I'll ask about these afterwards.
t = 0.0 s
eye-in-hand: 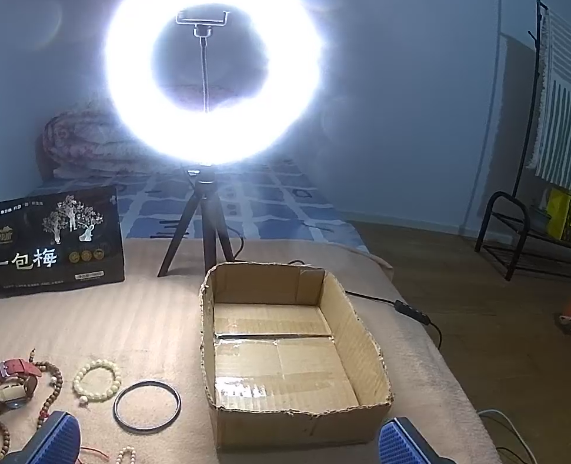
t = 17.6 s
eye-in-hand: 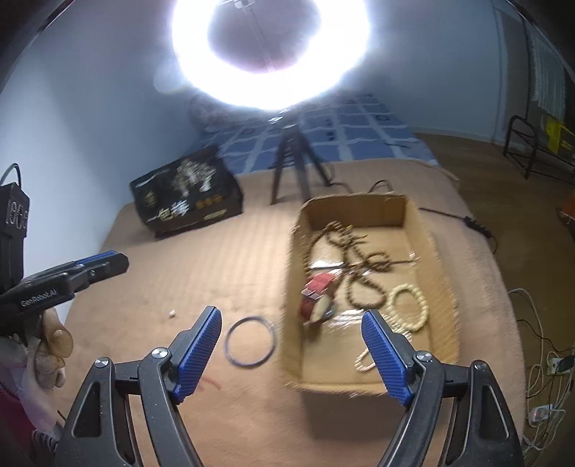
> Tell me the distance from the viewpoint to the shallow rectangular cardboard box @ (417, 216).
26.8 centimetres
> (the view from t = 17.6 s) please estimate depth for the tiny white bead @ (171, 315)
31.6 centimetres
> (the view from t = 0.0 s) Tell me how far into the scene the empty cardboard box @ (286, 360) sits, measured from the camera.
41.0 centimetres
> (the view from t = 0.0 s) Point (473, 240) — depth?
208.6 centimetres
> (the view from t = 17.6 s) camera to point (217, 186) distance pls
40.5 centimetres
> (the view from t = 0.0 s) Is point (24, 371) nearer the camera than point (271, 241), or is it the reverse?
point (24, 371)
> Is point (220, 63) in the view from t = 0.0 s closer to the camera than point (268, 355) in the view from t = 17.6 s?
no
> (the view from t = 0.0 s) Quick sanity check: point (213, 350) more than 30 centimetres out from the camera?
yes
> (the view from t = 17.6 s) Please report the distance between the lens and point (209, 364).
25.4 centimetres
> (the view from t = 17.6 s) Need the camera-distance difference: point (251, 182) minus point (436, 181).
12.4 centimetres
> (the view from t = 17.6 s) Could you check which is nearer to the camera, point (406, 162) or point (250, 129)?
point (406, 162)
